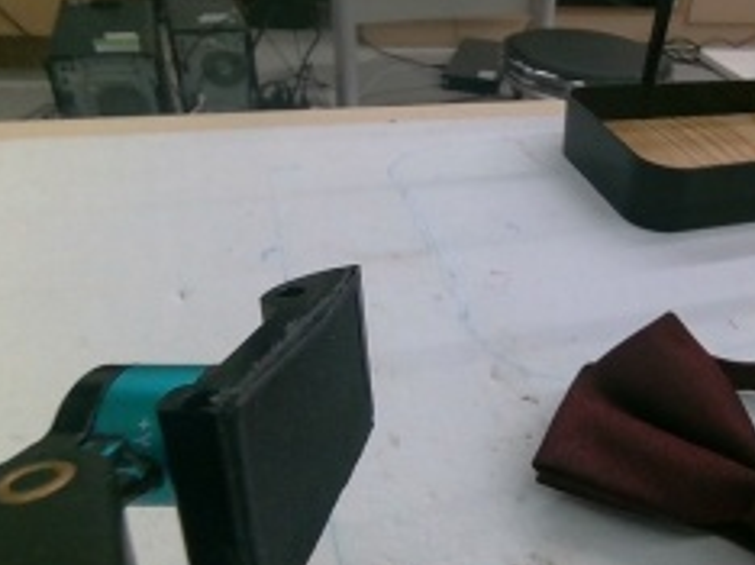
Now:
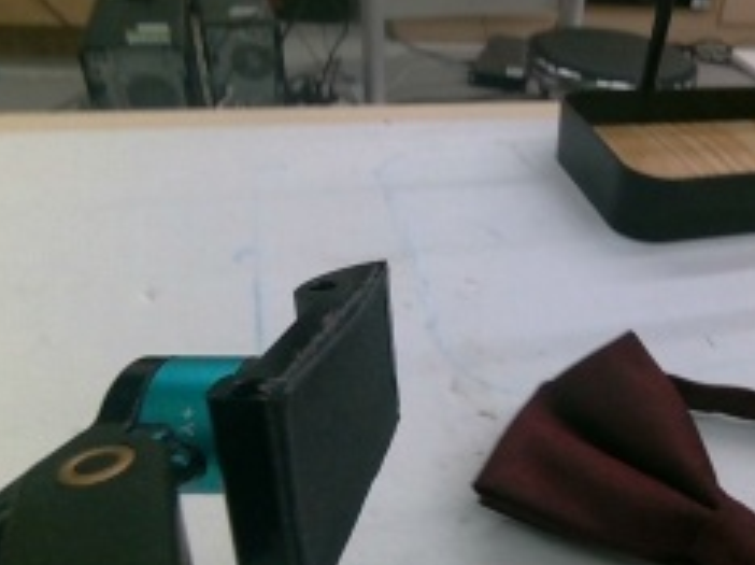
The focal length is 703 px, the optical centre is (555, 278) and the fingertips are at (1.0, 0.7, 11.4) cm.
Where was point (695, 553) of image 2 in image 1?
[751, 519]
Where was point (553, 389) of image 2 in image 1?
[598, 369]
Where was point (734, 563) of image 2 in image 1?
out of view
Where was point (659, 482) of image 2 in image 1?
[713, 452]
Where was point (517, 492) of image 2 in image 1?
[576, 467]
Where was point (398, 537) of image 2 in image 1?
[460, 517]
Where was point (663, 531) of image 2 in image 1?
[720, 498]
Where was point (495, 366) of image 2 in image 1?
[530, 353]
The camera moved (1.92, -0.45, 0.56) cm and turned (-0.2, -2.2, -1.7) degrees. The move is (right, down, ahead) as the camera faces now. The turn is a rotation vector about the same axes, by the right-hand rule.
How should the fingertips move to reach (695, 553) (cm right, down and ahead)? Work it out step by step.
In image 1: (751, 519)
Lens distortion: small
Corrected for the turn = (751, 519) rotated by (0.2, 2.2, 1.7) degrees = (773, 525)
Disparity in x = 773 - 695 = 78 px
Pixels from centre = 773 - 555 = 218 px
Depth = (focal length * move right - pixels from centre * move ahead) / disparity = (703 * 1.92 - 218 * 0.56) / 78 = (1349.76 - 122.08) / 78 = 1227.68 / 78 = 15.7 cm
Right of the camera = (x - centre x) * depth / focal length = (695 - 555) * 15.7 / 703 = 3.1 cm
Down from the camera = (y - centre y) * depth / focal length = (553 - 278) * 15.7 / 703 = 6.1 cm
From the fingertips = (right, down, depth) - fingertips = (3.1, 6.1, 15.7) - (1.0, 0.7, 11.4) = (2.1, 5.4, 4.3) cm
Between the fingers? no
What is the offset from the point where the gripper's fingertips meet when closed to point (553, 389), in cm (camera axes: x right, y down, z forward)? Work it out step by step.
In image 1: (598, 369)
Lens distortion: small
Corrected for the turn = (598, 369) rotated by (0.2, 2.2, 1.7) degrees = (622, 368)
Disparity in x = 622 - 553 = 69 px
Pixels from centre = 622 - 555 = 67 px
Depth = (focal length * move right - pixels from centre * move ahead) / disparity = (703 * 1.92 - 67 * 0.56) / 69 = (1349.76 - 37.52) / 69 = 1312.24 / 69 = 19.0 cm
Right of the camera = (x - centre x) * depth / focal length = (553 - 555) * 19.0 / 703 = -0.1 cm
Down from the camera = (y - centre y) * depth / focal length = (389 - 278) * 19.0 / 703 = 3.0 cm
From the fingertips = (right, down, depth) - fingertips = (-0.1, 3.0, 19.0) - (1.0, 0.7, 11.4) = (-1.1, 2.3, 7.6) cm
Between the fingers? no
